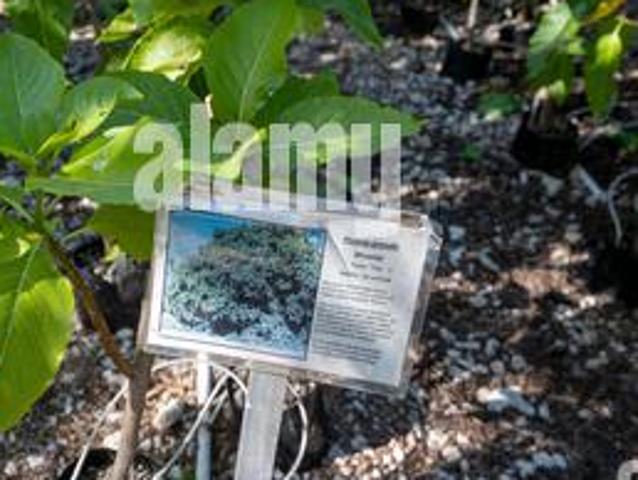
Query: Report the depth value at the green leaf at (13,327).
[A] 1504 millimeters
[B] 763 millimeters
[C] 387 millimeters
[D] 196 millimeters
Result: B
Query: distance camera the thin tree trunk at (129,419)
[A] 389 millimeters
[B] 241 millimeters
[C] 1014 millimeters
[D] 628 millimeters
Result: C
